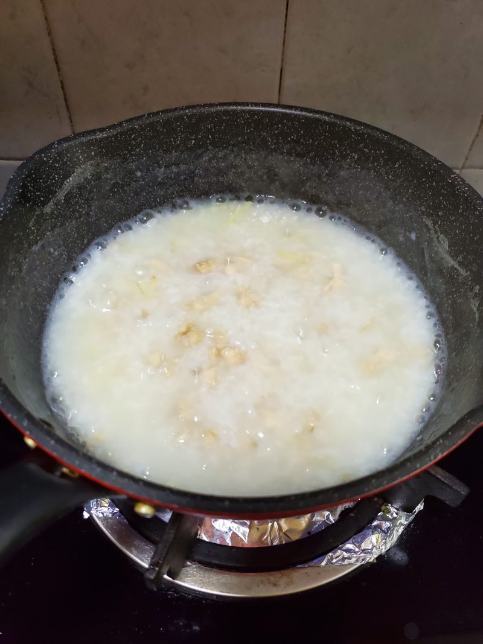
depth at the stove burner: 518 mm
